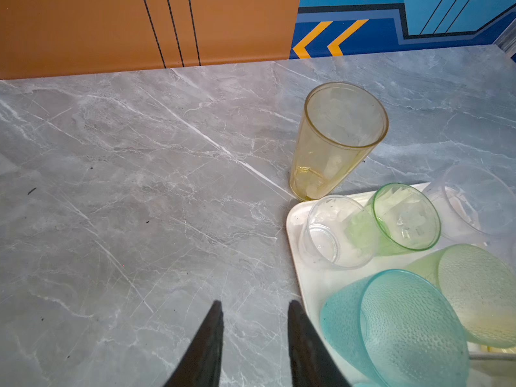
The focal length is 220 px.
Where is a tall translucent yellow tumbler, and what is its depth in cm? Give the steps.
Pixel: (325, 159)
Edge pixels: (303, 113), (355, 166)
Size in the image = sqrt((355 - 303)^2 + (166 - 113)^2) = 74 px
True size ≈ 7.4 cm
Distance = focal length * true size / size in the image = 220 * 7.4 / 74 = 22.0 cm
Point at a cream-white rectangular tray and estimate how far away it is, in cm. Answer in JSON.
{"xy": [321, 282], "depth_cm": 27.2}
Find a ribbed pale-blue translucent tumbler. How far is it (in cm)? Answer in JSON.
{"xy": [409, 336], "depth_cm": 15.4}
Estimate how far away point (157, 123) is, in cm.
37.3
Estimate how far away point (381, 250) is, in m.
0.248
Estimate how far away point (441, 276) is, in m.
0.189
